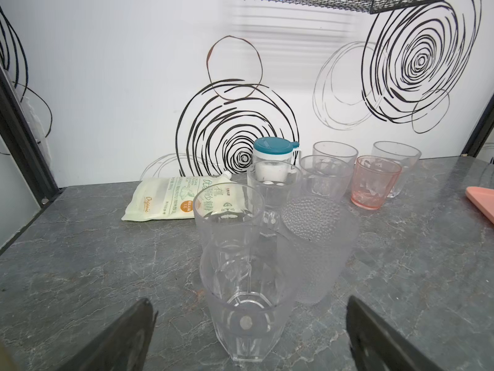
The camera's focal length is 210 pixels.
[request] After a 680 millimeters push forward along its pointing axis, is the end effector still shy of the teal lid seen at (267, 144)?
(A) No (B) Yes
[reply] (A) No
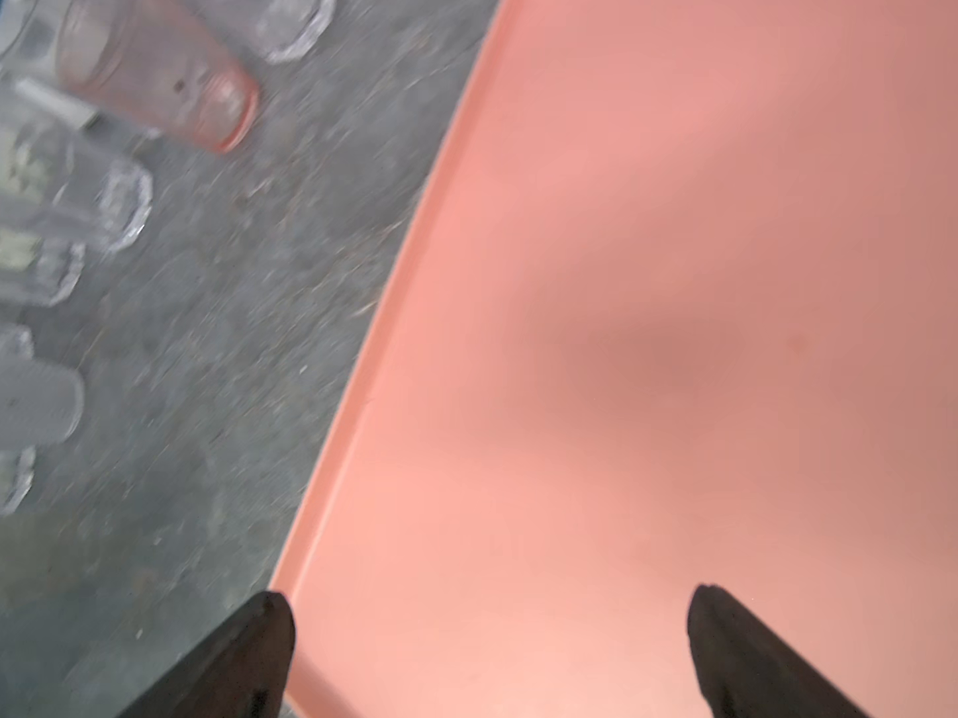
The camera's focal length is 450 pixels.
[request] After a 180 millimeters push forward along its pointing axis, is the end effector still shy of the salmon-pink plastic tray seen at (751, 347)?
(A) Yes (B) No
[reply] (B) No
